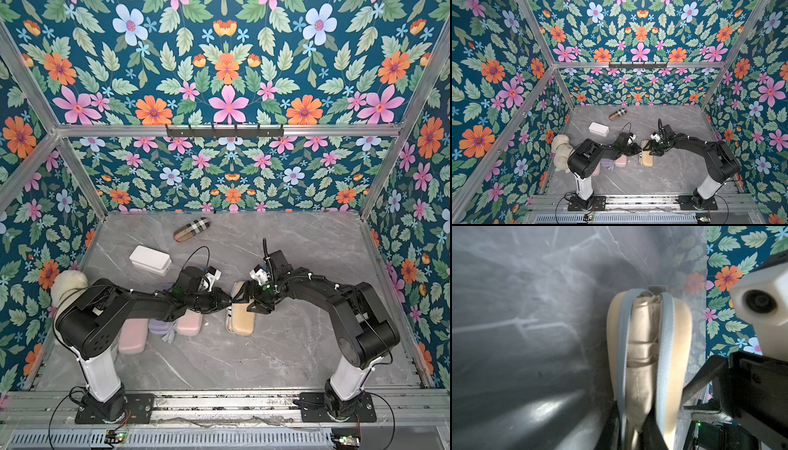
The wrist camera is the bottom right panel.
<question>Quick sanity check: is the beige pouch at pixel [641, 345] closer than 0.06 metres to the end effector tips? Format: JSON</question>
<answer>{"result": true}</answer>
